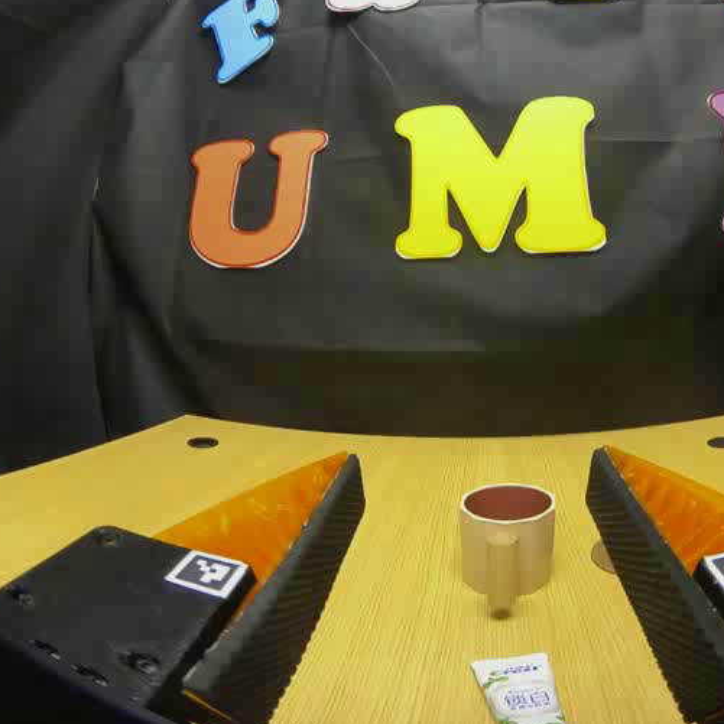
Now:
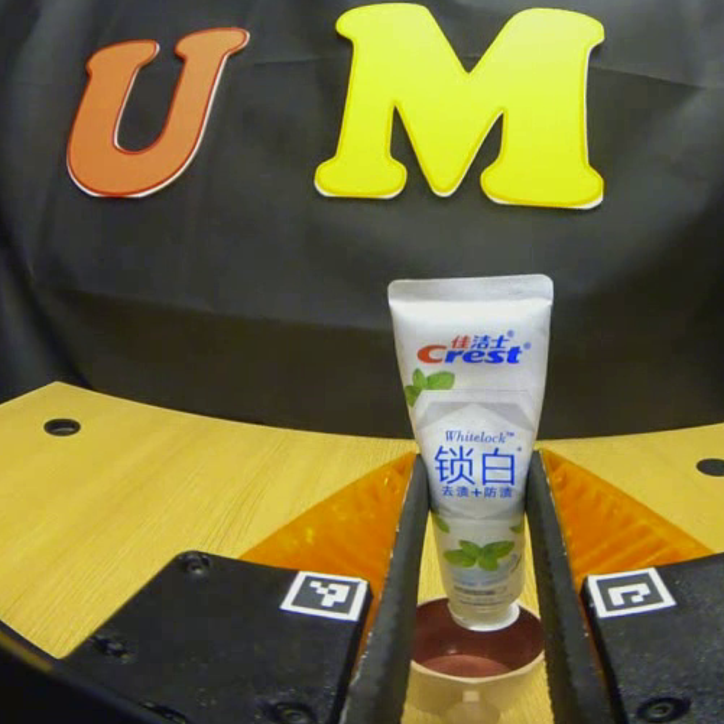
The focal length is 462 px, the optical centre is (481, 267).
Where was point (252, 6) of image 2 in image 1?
[322, 108]
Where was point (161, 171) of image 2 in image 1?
[275, 246]
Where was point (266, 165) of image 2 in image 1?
[357, 238]
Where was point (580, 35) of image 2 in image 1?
[576, 115]
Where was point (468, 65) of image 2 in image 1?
[496, 151]
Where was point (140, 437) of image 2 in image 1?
[266, 447]
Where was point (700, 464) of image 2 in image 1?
[710, 441]
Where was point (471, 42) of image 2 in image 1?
[496, 132]
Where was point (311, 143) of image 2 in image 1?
[389, 220]
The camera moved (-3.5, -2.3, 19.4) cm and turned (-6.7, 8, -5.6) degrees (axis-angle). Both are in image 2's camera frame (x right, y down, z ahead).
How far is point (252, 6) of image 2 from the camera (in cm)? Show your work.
In image 1: (322, 108)
Lens distortion: too large to triangulate
Depth by eye: about 49.6 cm
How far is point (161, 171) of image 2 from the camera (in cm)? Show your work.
In image 1: (275, 246)
Lens distortion: too large to triangulate
Depth by eye: about 49.0 cm
